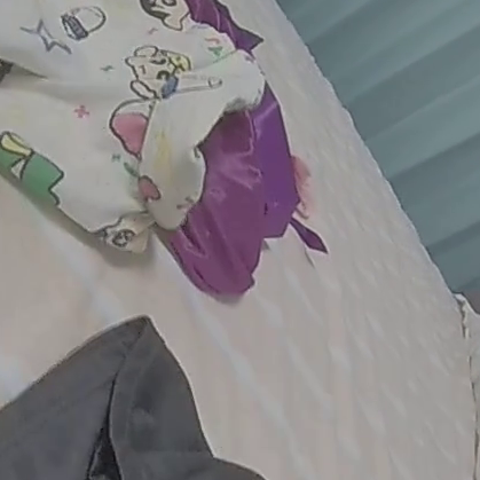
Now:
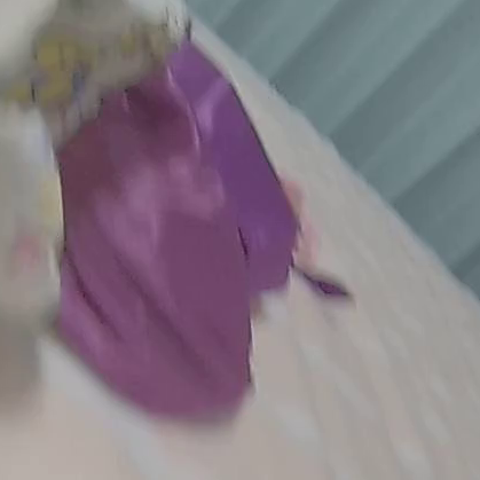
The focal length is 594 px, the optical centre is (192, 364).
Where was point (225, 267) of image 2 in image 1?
[252, 218]
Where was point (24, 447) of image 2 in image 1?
[148, 284]
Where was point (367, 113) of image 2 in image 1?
[394, 88]
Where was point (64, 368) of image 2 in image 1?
[165, 253]
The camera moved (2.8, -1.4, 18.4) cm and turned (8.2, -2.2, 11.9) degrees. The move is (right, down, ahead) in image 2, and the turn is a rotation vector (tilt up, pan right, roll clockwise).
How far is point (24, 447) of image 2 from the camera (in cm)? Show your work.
Same point in image 1: (148, 284)
Lens distortion: small
Corrected for the turn = (148, 284) rotated by (-8.2, 2.2, -11.9) degrees = (164, 377)
Shift in x = 164 − 24 = 140 px
Pixels from centre = 164 − 192 = -28 px
Depth = (focal length × move right − pixels from centre × move ahead) ÷ shift = (594 × 2.8 − (-28) × 18.4) ÷ 140 = (1663.2 − (-515.2)) ÷ 140 = 2178.4 ÷ 140 = 15.6 cm
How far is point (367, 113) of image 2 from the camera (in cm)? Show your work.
Same point in image 1: (394, 88)
Lens distortion: too large to triangulate
Estimated depth ≈ 127.8 cm
